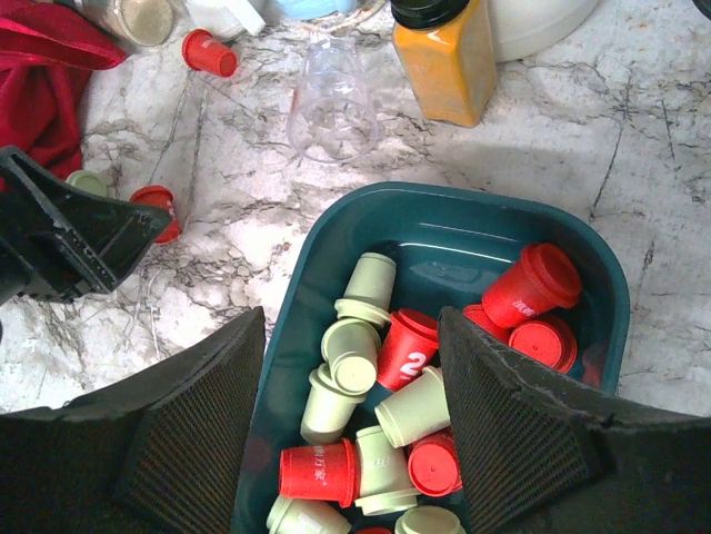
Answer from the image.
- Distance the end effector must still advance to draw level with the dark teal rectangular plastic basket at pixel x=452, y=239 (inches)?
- About 4.2 in
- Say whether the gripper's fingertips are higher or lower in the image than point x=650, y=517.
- Higher
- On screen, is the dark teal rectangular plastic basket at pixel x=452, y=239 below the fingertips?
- No
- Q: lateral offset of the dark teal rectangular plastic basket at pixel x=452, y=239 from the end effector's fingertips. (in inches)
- 2.5 in to the right
